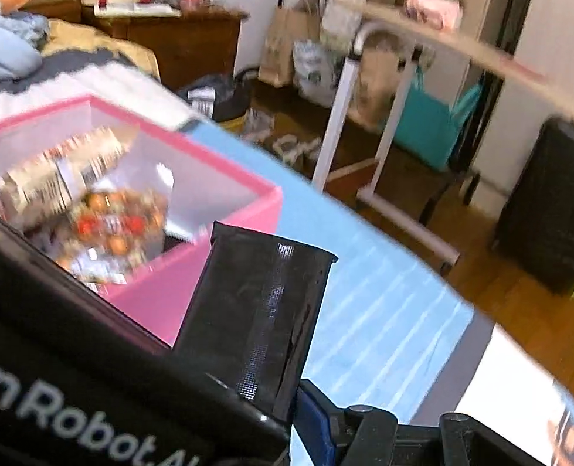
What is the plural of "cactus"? Cacti or cactuses
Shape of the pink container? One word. Rectangular
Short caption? Black gripper beside an open pink box
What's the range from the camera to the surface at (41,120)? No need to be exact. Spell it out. Forty-three centimetres.
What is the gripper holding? It doesn't appear to be holding anything.
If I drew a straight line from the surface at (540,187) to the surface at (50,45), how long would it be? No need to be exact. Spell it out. One hundred forty-eight centimetres.
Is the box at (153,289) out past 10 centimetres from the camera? Yes.
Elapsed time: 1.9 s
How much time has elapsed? 1.9 s
